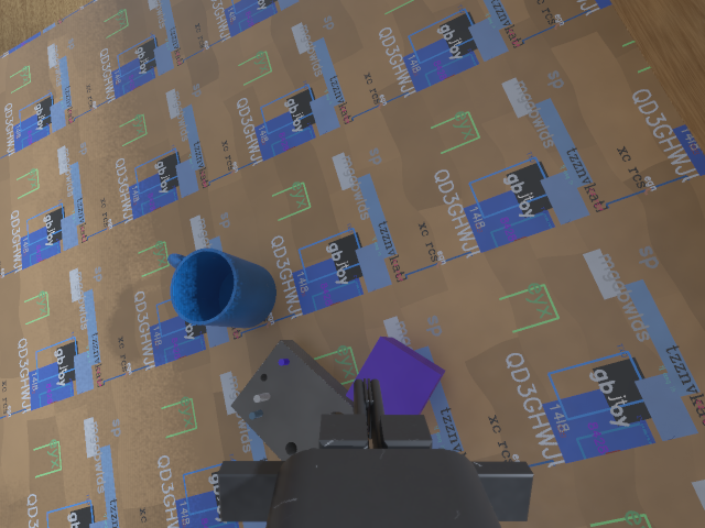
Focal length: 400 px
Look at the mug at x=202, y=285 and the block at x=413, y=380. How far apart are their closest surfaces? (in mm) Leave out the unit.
126
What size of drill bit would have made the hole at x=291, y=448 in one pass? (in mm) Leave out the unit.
12
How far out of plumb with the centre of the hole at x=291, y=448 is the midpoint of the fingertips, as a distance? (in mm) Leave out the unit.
142
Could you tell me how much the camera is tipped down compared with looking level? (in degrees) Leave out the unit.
70
